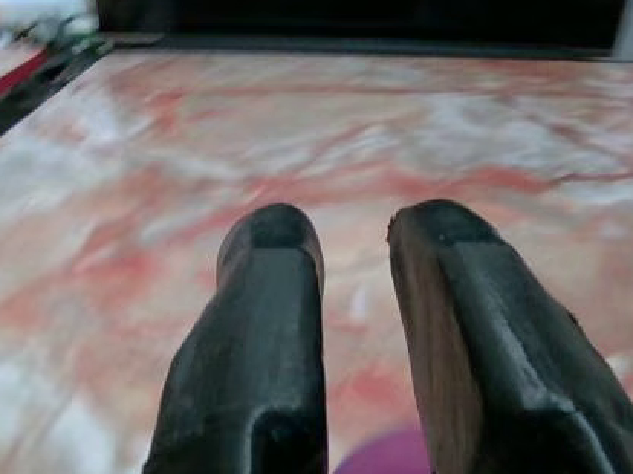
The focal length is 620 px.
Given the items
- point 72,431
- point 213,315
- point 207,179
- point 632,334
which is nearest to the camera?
point 213,315

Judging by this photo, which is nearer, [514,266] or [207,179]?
[514,266]

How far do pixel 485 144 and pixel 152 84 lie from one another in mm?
399

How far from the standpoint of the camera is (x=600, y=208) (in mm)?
465

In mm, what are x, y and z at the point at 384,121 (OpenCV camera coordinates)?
(66, -112, 606)

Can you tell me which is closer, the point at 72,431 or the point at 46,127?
the point at 72,431

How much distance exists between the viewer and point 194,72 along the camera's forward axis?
781 millimetres

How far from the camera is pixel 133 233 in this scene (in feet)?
1.365

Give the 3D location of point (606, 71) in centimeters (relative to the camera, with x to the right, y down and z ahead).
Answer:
(38.4, -22.0, 84.0)

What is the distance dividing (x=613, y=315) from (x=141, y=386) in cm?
26.1

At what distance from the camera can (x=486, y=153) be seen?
0.544 m

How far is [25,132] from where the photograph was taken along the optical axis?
57.0 cm

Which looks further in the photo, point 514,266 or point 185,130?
point 185,130

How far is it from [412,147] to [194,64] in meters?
0.387

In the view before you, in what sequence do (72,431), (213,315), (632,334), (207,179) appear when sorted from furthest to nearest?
(207,179) > (632,334) > (72,431) > (213,315)

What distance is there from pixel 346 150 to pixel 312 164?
0.041 metres

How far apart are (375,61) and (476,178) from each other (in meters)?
0.394

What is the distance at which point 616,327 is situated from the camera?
34.8cm

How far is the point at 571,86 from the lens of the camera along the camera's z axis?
0.759 meters

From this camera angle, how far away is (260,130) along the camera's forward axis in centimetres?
58.1

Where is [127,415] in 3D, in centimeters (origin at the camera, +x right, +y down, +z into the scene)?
(-8.7, 8.2, 27.7)

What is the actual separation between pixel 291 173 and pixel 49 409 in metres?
0.279

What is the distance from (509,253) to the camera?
80 mm
